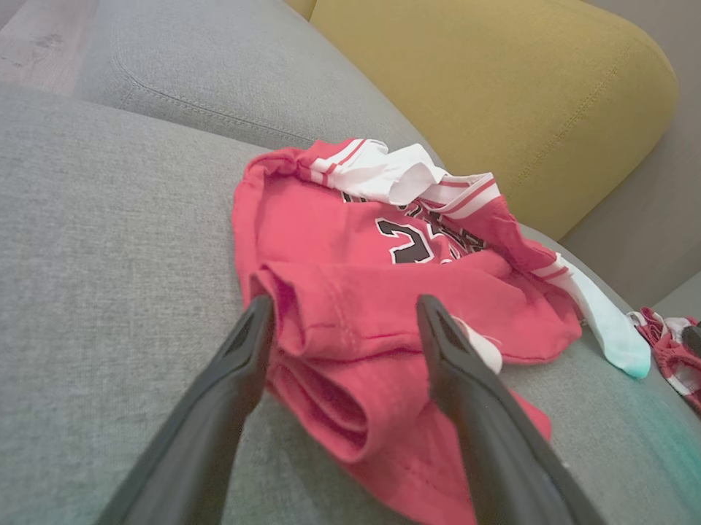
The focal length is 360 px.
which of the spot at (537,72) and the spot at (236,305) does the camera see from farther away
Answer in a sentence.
Measured from the camera, the farther of the spot at (537,72) and the spot at (236,305) is the spot at (537,72).
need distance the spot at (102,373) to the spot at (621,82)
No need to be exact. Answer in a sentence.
Going straight from the spot at (102,373) to the spot at (621,82) covers 74cm.
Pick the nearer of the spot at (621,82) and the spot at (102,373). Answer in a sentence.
Out of the spot at (621,82) and the spot at (102,373), closest to the camera is the spot at (102,373).
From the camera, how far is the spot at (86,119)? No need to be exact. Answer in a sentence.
The range from the camera to the spot at (86,119) is 19cm.
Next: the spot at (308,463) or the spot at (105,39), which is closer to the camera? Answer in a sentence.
Of the spot at (308,463) and the spot at (105,39), the shallower in depth is the spot at (308,463).
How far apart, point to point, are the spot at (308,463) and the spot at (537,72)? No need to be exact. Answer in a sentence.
The real-world distance between the spot at (308,463) and the spot at (537,72) is approximately 72cm.
